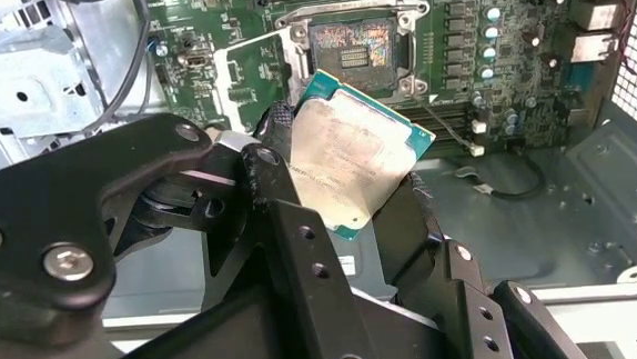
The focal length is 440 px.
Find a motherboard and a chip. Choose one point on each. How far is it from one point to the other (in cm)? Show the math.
Motherboard: at (474, 27), depth ~ 29.4 cm
Chip: at (353, 50), depth ~ 30.4 cm
Gap across the image ~ 8.2 cm
Depth gap = 30.4 - 29.4 = 1.0 cm
Total distance = sqrt(gap across the image**2 + depth gap**2) = sqrt(8.2**2 + 1.0**2) = 8.3 cm
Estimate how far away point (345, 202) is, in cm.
15.4
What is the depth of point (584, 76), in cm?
30.3
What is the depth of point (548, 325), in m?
0.103
